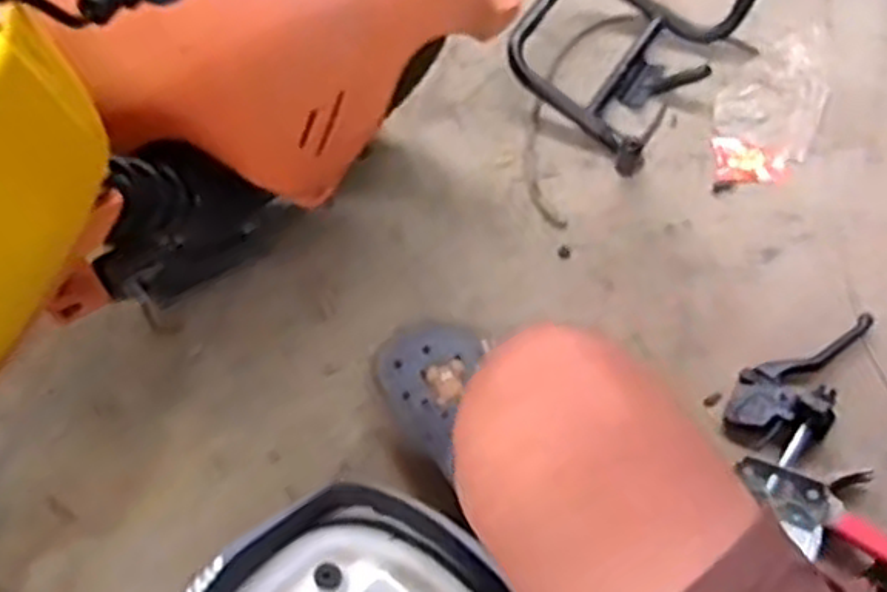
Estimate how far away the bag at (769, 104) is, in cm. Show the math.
Edge pixels: (776, 41), (775, 182)
Physical span ≈ 14.8 cm
Apparent span = √((776 - 775)² + (182 - 41)²) = 141 px
Focal length ≈ 940 px
Distance = focal length · physical span / apparent span = 940 · 14.8 / 141 = 98.7 cm
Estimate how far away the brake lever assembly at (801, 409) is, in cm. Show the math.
Edge pixels: (861, 313), (804, 455)
Physical span ≈ 13.5 cm
Apparent span = √((861 - 804)² + (455 - 313)²) = 153 px
Distance = focal length · physical span / apparent span = 940 · 13.5 / 153 = 82.9 cm
